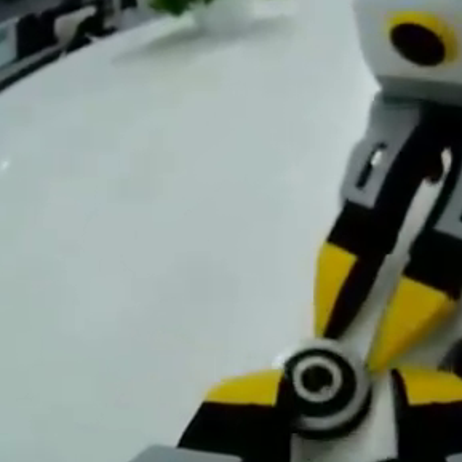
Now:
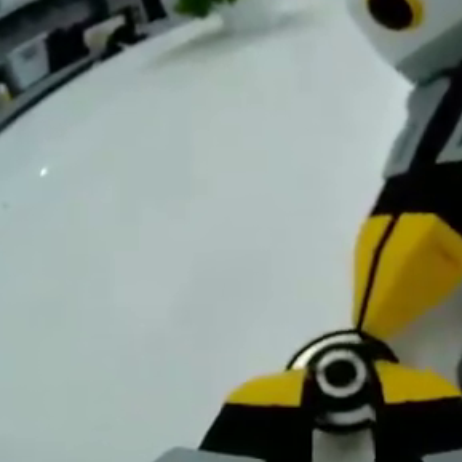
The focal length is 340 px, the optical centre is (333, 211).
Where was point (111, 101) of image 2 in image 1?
[79, 94]
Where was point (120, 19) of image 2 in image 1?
[92, 10]
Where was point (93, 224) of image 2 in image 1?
[61, 222]
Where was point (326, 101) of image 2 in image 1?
[301, 112]
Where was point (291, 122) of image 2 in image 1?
[266, 130]
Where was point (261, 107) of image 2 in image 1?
[235, 113]
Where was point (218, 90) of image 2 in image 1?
[190, 91]
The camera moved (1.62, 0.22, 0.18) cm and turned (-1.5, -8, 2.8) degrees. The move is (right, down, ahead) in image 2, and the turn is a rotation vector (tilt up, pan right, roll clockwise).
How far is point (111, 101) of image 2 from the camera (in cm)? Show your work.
Match in image 1: (79, 94)
Lens distortion: too large to triangulate
Depth ≈ 48.0 cm
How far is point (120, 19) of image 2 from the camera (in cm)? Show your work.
Match in image 1: (92, 10)
Lens distortion: too large to triangulate
Depth ≈ 177.2 cm
